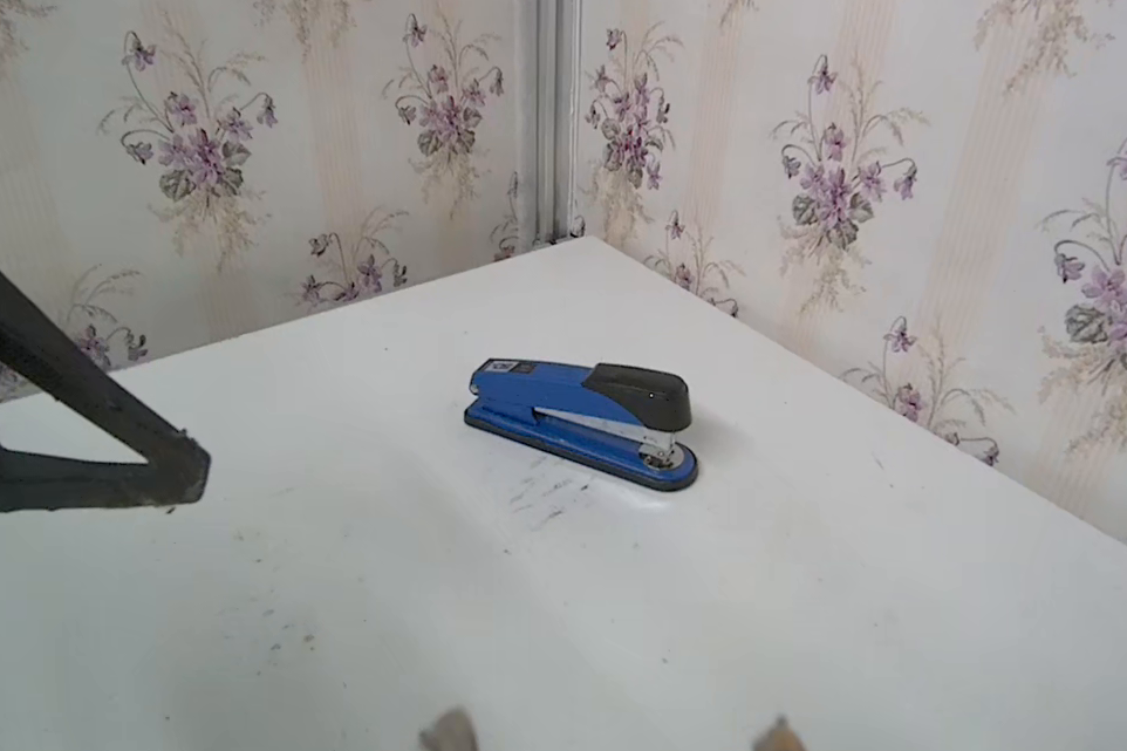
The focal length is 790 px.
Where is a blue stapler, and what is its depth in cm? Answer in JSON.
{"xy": [601, 412], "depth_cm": 47.7}
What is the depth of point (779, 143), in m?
0.616
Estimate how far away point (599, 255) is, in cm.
75.8
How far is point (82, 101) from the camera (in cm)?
56.1
